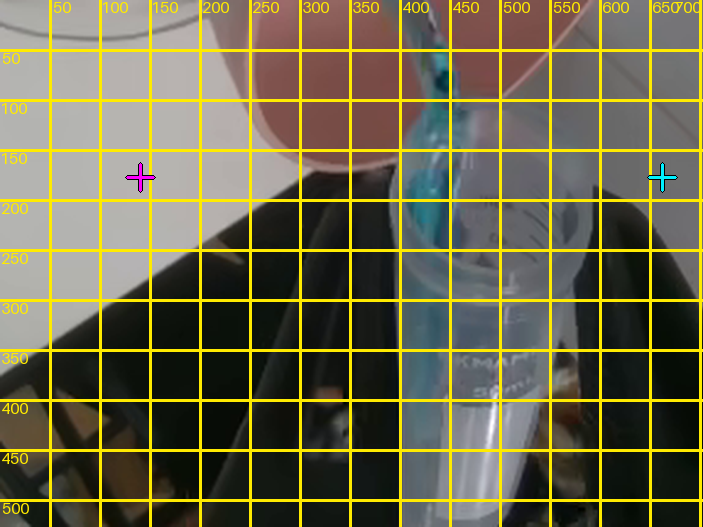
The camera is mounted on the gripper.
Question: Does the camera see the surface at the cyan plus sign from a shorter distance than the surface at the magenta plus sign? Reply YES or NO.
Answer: NO.

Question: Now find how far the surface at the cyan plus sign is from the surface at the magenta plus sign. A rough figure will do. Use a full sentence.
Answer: The distance separating the surface at the magenta plus sign and the surface at the cyan plus sign is roughly 11 inches.

